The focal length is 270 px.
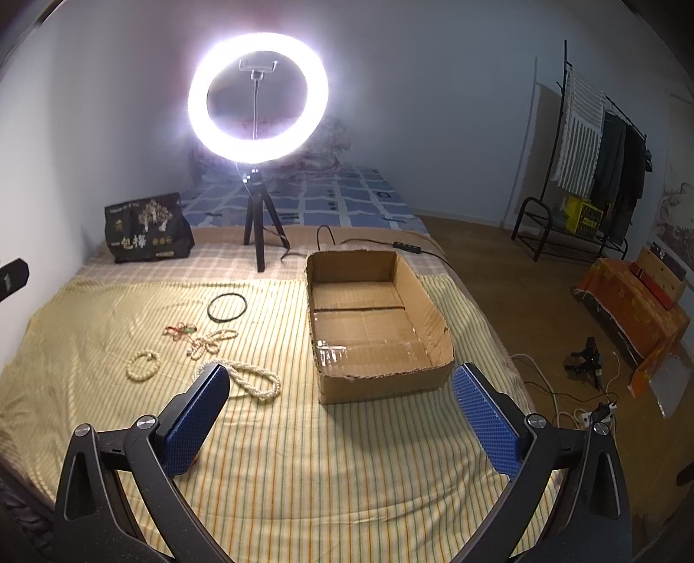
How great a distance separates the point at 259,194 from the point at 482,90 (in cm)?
177.5

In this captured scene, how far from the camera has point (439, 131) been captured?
1.458 m

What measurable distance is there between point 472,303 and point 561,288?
1.326 m

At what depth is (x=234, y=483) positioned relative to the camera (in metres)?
0.202

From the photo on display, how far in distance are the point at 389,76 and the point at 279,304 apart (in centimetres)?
160.8

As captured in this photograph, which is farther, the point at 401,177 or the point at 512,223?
the point at 512,223

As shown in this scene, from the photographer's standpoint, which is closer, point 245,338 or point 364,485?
point 364,485

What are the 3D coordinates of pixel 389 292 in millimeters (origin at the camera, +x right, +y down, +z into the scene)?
(85, 9, 468)

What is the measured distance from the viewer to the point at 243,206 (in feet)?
2.738

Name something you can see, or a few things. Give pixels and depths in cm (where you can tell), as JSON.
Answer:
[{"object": "clothes rack", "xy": [586, 152]}, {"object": "wooden floor", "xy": [542, 303], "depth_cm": 107.3}, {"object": "open cardboard box", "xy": [375, 325], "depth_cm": 40.3}, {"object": "pearl necklace", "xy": [256, 381]}]

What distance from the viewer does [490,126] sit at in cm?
140.5

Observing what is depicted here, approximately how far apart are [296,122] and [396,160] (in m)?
1.376

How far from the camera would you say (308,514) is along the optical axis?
0.186 m

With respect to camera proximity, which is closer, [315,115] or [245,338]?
[245,338]

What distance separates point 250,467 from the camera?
219 mm

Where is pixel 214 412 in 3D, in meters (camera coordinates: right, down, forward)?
(-0.048, 0.048, 0.086)

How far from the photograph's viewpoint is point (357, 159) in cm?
157.4

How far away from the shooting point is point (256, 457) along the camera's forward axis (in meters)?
0.229
